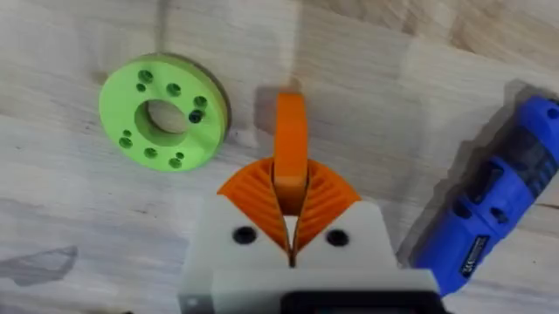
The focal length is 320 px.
the green holed disc broader than 12 centimetres
[1] No [2] Yes
[1] No
